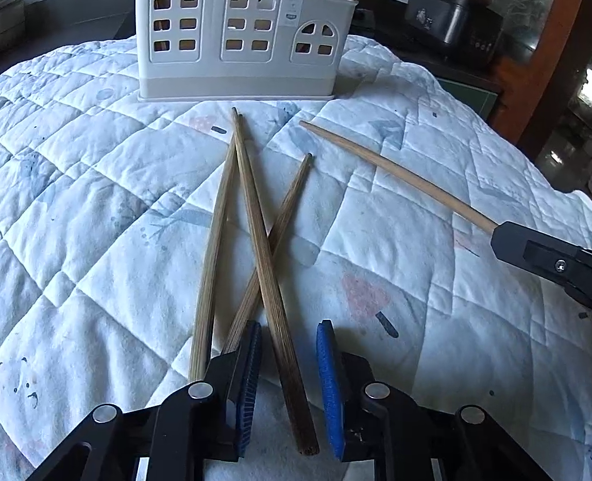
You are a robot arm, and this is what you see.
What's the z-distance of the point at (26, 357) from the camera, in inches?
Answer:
3.7 in
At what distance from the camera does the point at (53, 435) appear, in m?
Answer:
0.078 m
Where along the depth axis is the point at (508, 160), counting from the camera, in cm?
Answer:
30.1 cm
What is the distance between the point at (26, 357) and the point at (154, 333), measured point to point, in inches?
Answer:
2.6 in
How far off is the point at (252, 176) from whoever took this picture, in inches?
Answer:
7.6 in
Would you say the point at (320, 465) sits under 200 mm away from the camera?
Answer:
yes
